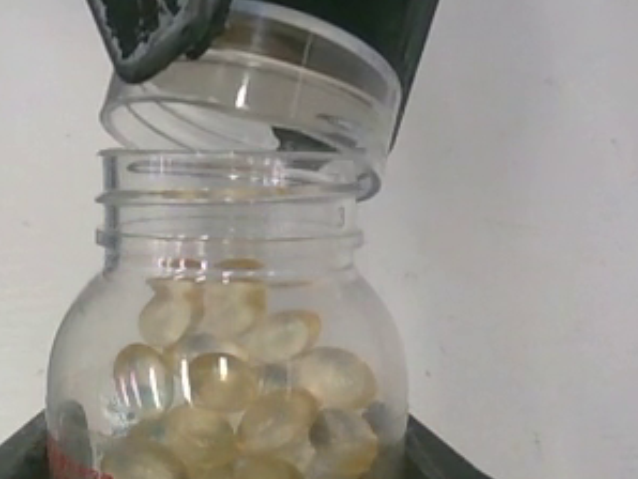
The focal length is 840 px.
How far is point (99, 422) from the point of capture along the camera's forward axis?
0.10 metres

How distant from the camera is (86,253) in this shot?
0.35 m

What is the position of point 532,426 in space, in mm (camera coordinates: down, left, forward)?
(76, -85, 338)

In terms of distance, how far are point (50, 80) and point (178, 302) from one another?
1.044 ft

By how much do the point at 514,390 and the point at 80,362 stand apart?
26.9cm

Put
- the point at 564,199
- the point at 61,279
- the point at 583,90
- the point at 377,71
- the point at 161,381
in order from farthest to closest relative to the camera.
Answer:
the point at 583,90, the point at 564,199, the point at 61,279, the point at 377,71, the point at 161,381

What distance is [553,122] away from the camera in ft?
1.31

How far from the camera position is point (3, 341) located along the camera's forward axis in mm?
333

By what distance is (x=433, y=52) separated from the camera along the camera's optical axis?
0.41 meters

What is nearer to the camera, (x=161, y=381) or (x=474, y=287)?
(x=161, y=381)

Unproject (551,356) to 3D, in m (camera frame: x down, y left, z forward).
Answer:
(0.049, -0.095, 0.351)

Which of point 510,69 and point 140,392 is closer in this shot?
point 140,392

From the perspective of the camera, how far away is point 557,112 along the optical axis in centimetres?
40.2

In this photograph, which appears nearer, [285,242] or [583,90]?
[285,242]

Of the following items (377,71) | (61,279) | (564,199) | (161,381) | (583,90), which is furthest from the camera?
(583,90)

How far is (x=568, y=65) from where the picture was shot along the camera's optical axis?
0.41 metres

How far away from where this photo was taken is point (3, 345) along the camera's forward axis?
332 mm

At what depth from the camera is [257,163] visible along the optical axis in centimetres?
10.1

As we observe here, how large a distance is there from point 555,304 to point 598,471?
0.07 m

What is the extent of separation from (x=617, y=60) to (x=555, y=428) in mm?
183

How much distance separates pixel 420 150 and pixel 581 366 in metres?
0.12

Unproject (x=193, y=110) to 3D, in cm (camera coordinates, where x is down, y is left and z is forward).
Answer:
(-1.5, 1.5, 10.0)
